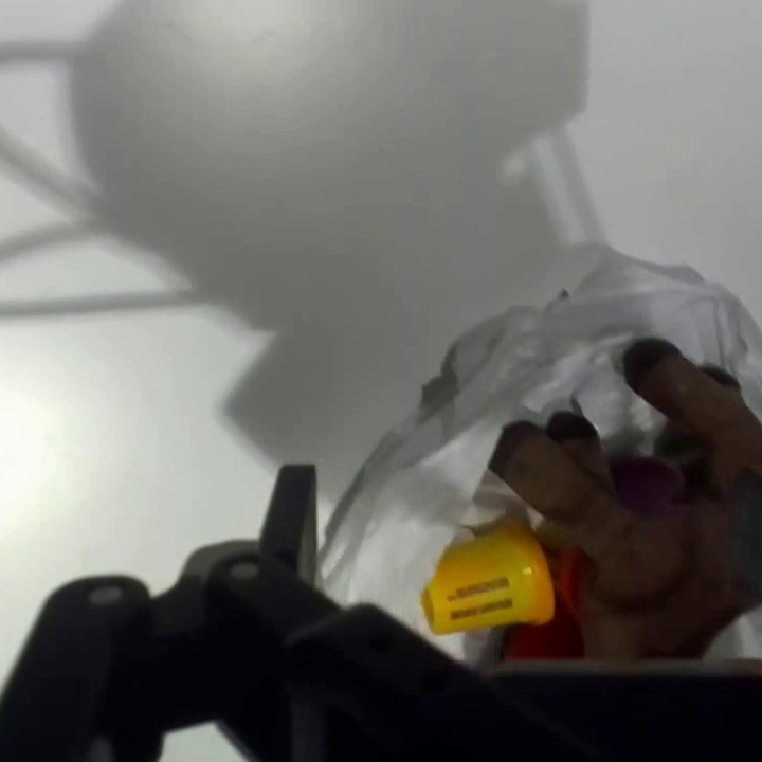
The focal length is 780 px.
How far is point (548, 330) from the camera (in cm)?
32.5
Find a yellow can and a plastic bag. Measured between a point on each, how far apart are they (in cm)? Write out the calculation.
Yellow can: pixel (488, 591), depth ≈ 32.9 cm
Plastic bag: pixel (530, 366), depth ≈ 31.8 cm
Offset across the image ≈ 9.6 cm
Depth offset = 32.9 − 31.8 = 1.1 cm
Straight-line distance = √(offset across the image² + depth offset²) = √(9.6² + 1.1²) = 9.7 cm
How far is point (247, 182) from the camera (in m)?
0.342
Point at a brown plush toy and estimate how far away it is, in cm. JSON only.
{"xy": [661, 591], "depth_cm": 27.8}
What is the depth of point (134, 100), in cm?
32.5
